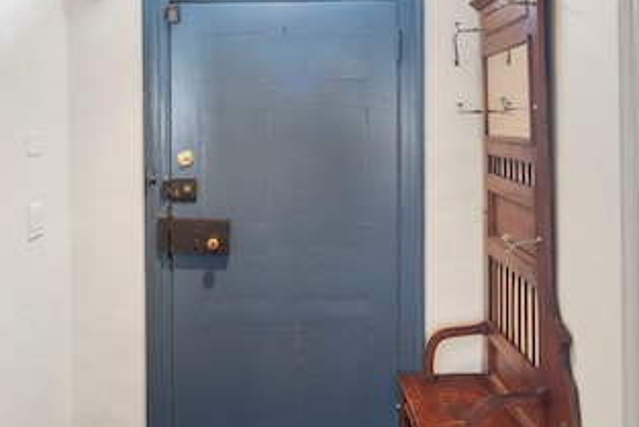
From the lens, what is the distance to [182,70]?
3816mm

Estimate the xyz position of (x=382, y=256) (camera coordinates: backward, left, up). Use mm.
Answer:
(-3858, -261, -178)

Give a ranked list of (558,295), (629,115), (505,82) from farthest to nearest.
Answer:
(505,82)
(558,295)
(629,115)

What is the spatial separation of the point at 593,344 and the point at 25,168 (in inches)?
77.7

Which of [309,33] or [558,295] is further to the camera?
[309,33]

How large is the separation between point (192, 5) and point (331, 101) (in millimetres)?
687

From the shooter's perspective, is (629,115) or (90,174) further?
(90,174)

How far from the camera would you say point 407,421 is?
370 centimetres

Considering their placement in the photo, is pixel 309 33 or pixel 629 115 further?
pixel 309 33

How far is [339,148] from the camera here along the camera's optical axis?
383cm

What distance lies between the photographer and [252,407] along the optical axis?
388 centimetres

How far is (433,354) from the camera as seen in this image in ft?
12.3

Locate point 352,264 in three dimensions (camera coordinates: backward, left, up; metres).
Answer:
(-3.86, -0.13, -0.21)

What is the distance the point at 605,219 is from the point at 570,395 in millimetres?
554

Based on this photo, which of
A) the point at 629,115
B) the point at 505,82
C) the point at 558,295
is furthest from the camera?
the point at 505,82

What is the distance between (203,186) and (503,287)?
1277mm

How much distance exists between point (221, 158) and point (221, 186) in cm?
12

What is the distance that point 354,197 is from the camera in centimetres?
384

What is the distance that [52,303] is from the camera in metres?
3.58

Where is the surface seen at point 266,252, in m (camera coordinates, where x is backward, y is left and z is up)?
(-3.85, 0.22, -0.16)

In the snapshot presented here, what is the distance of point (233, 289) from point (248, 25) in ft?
3.54

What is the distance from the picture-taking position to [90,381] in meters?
3.88

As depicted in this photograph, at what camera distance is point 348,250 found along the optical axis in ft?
12.6
